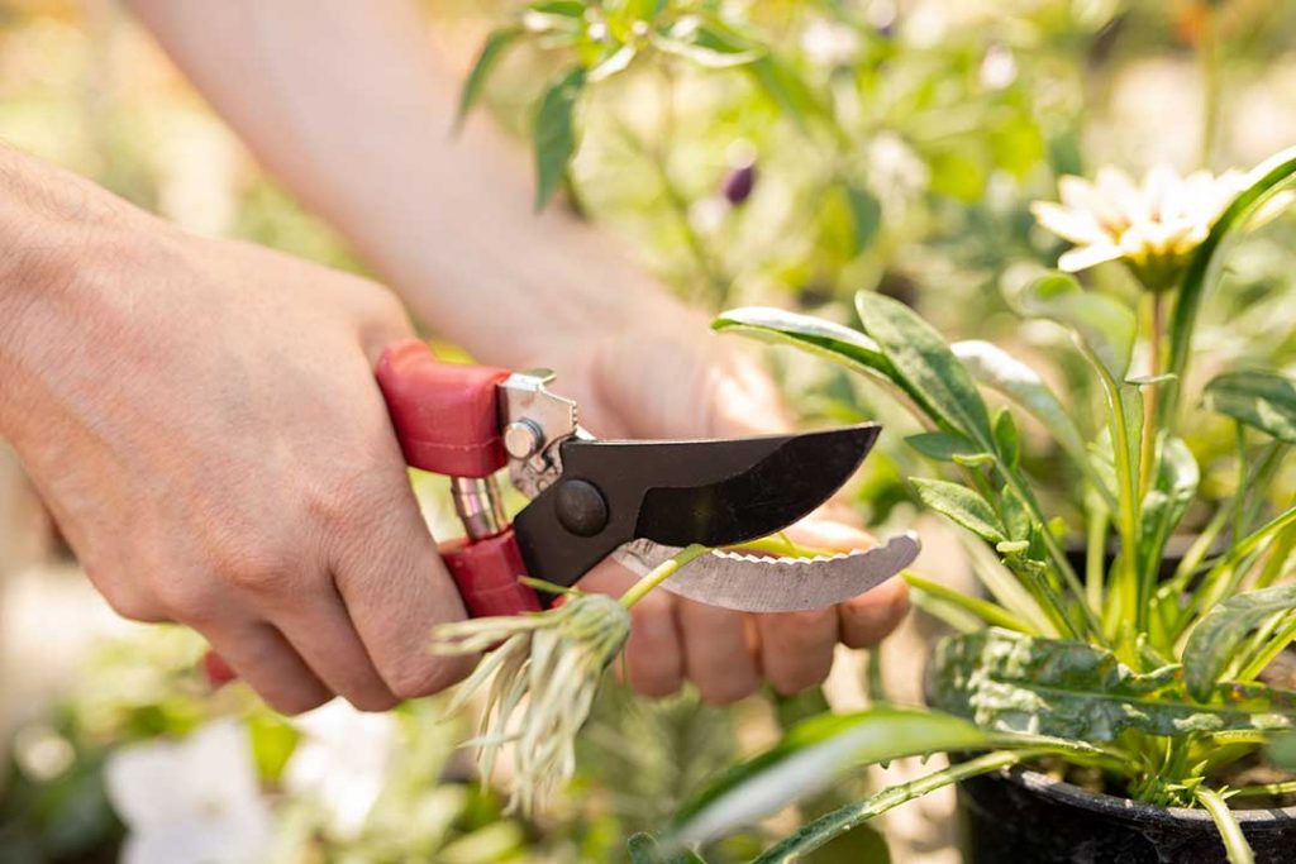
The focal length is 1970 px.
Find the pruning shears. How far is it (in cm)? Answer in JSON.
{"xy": [618, 495], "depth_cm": 47.5}
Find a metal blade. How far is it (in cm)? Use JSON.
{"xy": [680, 493], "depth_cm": 45.9}
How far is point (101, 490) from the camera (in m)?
0.512
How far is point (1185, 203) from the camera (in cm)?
48.1
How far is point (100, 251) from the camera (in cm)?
49.7
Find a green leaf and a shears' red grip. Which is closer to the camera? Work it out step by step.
Green leaf: at (819, 764), depth ~ 38.1 cm
Shears' red grip: at (443, 411), depth ~ 49.8 cm
Comparison: 38.1 < 49.8
Closer: green leaf
